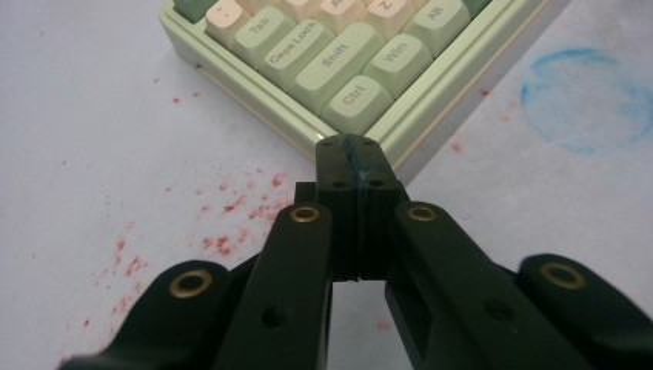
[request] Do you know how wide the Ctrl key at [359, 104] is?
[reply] 2.2 cm
